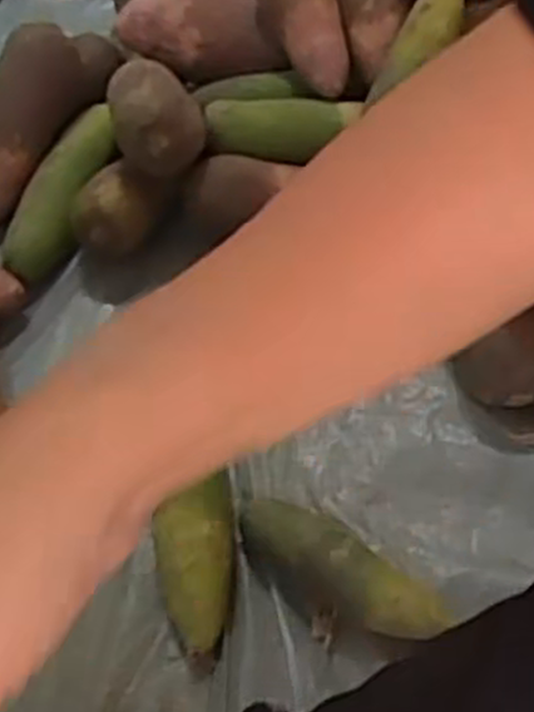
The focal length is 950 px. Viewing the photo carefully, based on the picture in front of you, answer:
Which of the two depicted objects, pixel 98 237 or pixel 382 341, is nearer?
pixel 382 341

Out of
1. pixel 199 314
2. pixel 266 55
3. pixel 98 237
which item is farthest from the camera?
pixel 266 55

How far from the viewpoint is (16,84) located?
2.811 ft

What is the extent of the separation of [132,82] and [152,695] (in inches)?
18.76

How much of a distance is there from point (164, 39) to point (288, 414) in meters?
0.69

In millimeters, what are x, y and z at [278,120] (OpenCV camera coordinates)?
(11, -202, 839)

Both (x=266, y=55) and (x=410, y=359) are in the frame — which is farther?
(x=266, y=55)

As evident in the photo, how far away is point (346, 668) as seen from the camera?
2.099ft

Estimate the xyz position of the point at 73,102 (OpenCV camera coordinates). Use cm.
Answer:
(-17.5, -22.9, 89.2)

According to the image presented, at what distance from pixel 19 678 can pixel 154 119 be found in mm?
606

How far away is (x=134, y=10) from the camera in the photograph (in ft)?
2.88

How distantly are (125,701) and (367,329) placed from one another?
0.46 metres

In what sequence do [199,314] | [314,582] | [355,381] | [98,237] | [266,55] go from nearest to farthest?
[199,314] < [355,381] < [314,582] < [98,237] < [266,55]

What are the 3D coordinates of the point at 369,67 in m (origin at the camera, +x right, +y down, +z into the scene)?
(0.094, -0.261, 0.880)

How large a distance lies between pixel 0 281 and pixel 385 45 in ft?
1.29

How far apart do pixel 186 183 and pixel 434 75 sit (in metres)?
0.59

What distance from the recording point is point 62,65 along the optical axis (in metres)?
0.88

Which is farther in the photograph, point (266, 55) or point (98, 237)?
point (266, 55)

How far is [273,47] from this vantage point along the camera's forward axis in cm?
88.8

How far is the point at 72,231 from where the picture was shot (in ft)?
2.76

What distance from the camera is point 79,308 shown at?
862mm

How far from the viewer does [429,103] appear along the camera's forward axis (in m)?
0.26

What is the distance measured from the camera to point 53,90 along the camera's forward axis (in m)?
0.88
